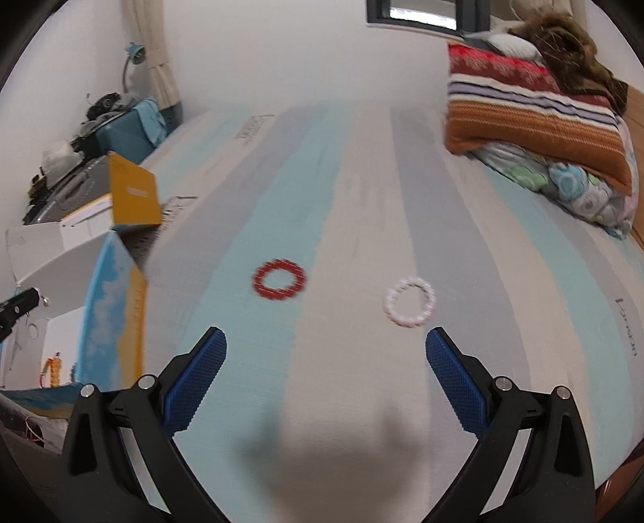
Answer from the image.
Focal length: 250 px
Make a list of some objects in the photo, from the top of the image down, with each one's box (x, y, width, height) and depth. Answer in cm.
blue cloth: [133, 98, 34, 49]; 82.3 cm
red bead bracelet: [252, 259, 54, 42]; 34.7 cm
white bead bracelet: [384, 277, 52, 51]; 30.6 cm

